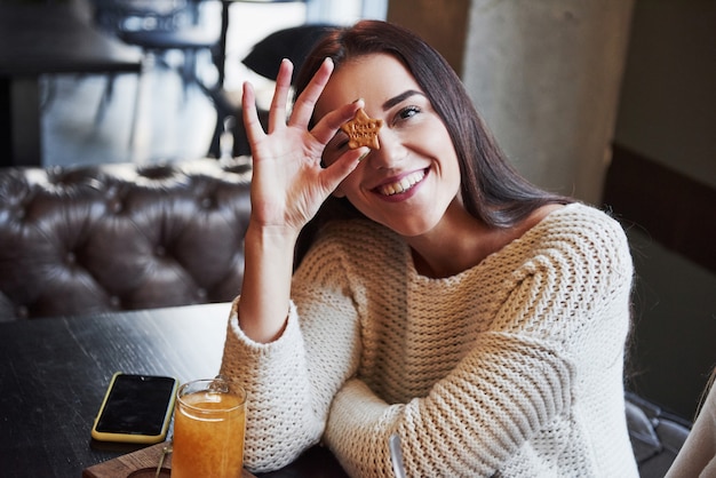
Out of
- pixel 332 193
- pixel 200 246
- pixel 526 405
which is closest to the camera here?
pixel 526 405

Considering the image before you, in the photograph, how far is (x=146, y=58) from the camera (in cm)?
684

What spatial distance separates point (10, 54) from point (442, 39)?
176cm

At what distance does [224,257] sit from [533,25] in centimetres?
99

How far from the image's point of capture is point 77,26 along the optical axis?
13.8 ft

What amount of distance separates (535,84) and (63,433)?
1663 mm

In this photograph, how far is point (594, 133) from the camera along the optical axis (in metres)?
2.80

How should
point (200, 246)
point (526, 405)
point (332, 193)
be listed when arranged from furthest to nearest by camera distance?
point (200, 246) > point (332, 193) > point (526, 405)

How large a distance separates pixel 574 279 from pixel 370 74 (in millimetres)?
409

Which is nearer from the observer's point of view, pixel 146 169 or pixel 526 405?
pixel 526 405

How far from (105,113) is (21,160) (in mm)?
2131

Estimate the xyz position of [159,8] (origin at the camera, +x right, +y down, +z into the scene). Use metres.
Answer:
(-1.33, -1.55, 6.88)

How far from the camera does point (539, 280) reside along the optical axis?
54.2 inches

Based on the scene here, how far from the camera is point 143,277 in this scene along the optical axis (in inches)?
101

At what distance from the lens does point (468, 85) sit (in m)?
2.59

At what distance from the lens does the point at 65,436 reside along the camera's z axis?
1.43 metres

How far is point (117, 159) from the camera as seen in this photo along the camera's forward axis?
5098 millimetres

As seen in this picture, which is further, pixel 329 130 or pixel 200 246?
pixel 200 246

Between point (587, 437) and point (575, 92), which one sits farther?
point (575, 92)

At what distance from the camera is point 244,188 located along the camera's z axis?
8.78 ft

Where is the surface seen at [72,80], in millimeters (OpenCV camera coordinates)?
(-1834, -1018, 6574)

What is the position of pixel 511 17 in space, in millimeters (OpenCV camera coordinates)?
(386, -555, 2566)

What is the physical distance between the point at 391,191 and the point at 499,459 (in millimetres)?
394
